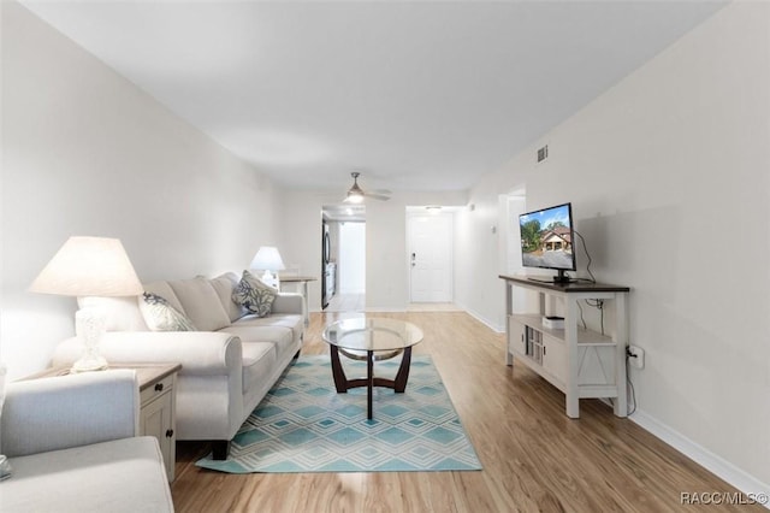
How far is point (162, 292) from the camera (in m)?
2.512
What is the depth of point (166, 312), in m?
2.115
